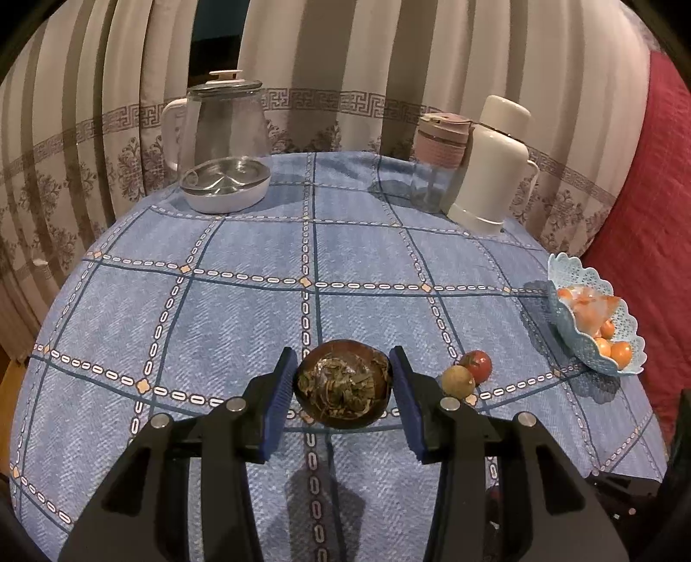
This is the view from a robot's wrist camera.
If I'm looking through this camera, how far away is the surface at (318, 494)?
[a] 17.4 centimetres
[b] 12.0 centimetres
b
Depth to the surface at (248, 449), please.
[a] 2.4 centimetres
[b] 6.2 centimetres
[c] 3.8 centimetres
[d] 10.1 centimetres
b
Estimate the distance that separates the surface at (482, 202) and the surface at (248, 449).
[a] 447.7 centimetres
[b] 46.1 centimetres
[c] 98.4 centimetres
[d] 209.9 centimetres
b
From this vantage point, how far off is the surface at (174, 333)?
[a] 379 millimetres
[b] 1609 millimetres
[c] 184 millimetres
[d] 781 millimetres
c
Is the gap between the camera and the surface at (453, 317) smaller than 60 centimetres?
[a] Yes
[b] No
a
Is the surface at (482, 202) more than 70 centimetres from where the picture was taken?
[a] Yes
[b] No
b
